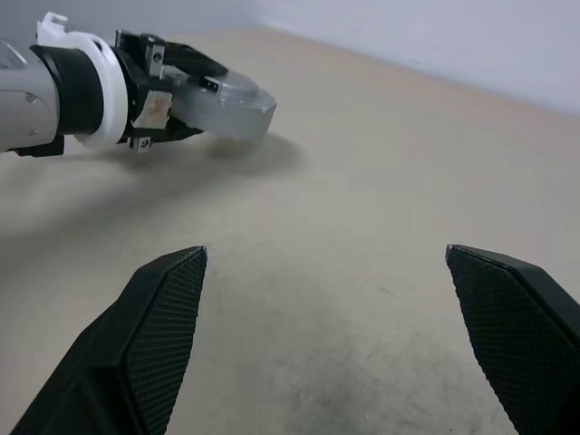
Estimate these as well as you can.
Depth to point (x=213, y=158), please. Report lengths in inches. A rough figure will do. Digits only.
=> 12
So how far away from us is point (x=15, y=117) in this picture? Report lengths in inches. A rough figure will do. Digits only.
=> 7
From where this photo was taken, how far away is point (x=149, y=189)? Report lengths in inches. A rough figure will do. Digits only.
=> 10
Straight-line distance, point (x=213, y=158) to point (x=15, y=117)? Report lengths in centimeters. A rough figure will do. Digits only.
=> 14
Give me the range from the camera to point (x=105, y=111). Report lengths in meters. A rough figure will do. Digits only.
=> 0.21
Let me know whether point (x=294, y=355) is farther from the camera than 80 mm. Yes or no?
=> yes
